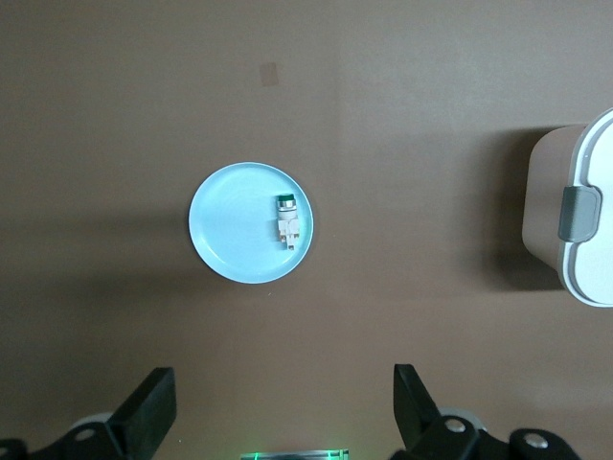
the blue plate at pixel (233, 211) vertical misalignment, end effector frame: up by 61 mm
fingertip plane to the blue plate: 408 mm
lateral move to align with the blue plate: left by 107 mm
